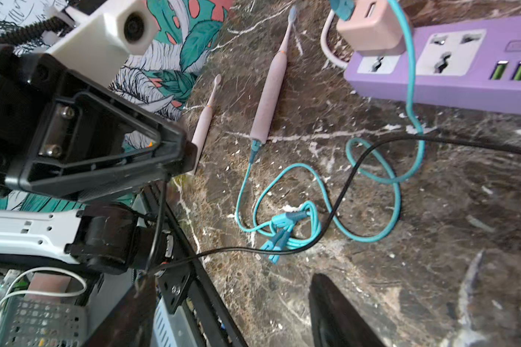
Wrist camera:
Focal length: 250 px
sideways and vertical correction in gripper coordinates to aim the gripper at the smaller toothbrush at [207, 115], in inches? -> 1.9 inches to the left; 3.3 inches down.
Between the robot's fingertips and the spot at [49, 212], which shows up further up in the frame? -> The spot at [49, 212].
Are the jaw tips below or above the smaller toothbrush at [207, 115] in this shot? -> Below.
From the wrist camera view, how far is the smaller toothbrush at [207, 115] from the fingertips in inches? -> Approx. 16.1 inches.
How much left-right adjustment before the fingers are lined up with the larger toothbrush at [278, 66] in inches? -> 2.7 inches to the right.
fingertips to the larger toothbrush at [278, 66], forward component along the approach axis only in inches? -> Approx. 12.1 inches.
